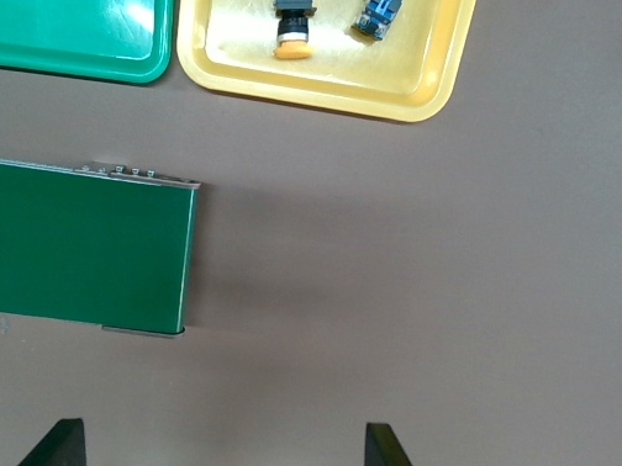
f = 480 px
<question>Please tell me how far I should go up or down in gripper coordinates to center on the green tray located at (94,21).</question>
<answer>Up by 25.5 cm.</answer>
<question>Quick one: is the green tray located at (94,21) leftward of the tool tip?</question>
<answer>Yes</answer>
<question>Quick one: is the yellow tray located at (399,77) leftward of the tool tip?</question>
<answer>No</answer>
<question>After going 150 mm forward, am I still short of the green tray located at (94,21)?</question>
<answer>Yes</answer>
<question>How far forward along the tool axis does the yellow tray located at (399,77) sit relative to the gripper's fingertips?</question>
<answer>33.7 cm.</answer>
